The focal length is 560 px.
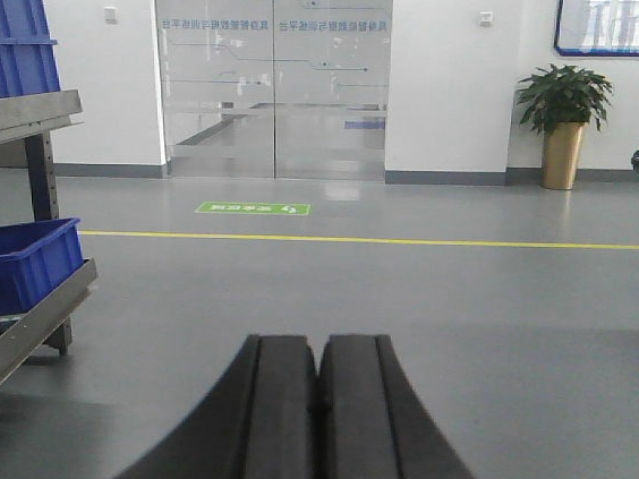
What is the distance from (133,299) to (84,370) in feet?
1.706

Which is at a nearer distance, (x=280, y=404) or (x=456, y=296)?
(x=280, y=404)

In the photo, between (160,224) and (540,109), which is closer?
(160,224)

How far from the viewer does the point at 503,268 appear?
8.830 feet

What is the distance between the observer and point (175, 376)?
5.840 ft

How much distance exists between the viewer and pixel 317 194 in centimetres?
394.5

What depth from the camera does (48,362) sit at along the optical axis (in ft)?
6.053

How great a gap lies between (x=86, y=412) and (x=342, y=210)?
2.234 metres

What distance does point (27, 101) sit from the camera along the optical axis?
1426 millimetres

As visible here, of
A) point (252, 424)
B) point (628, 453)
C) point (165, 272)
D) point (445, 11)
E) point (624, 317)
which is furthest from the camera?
point (445, 11)

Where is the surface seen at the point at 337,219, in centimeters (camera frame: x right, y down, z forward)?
(10.6, -12.4, 338.9)

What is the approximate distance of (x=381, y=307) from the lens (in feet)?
7.457

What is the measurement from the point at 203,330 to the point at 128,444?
24.17 inches

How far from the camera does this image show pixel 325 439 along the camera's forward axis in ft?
0.296

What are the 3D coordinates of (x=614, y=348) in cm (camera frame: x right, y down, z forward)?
(102.9, 37.8, 201.5)

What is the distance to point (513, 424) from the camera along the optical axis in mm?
1611

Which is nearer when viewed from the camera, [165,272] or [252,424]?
[252,424]

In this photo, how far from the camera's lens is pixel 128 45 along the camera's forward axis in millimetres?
4023

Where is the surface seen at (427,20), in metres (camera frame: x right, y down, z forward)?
(0.771, -1.563, 3.964)

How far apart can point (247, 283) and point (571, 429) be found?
54.14 inches

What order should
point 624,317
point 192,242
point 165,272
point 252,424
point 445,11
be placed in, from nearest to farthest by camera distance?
point 252,424, point 624,317, point 165,272, point 192,242, point 445,11

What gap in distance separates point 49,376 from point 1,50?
0.991 metres

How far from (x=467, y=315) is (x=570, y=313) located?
16.31 inches
